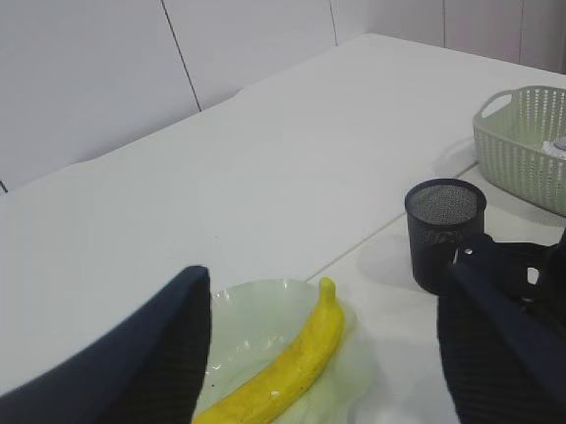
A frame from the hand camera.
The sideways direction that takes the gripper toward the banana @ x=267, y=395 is left.
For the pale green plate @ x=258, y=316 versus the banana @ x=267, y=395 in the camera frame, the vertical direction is up.
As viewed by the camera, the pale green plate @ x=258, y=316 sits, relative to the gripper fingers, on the left.
